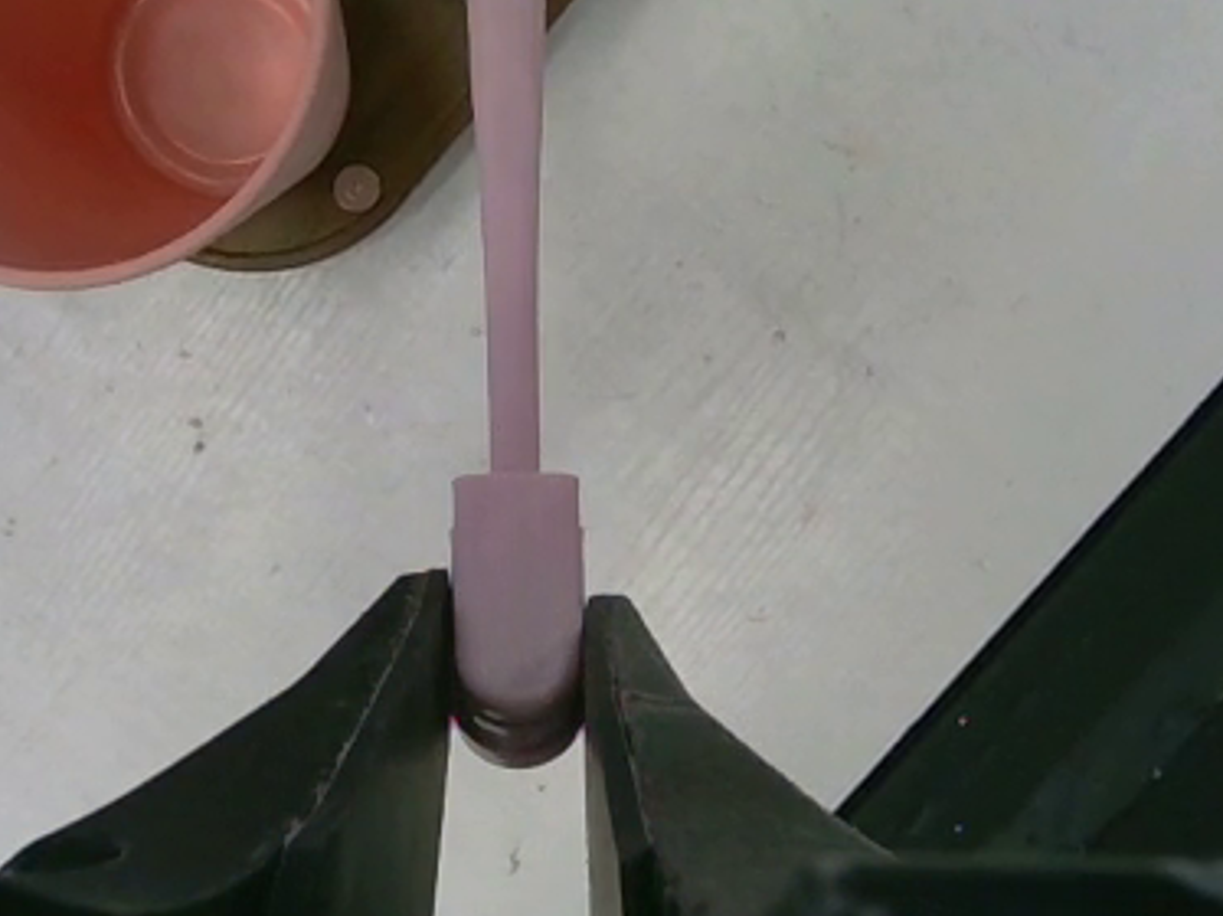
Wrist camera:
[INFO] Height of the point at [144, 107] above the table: 0.03 m
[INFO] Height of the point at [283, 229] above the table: 0.03 m
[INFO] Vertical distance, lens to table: 0.36 m
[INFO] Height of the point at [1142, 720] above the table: 0.00 m
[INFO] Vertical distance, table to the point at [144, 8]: 0.03 m
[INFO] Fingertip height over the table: 0.21 m
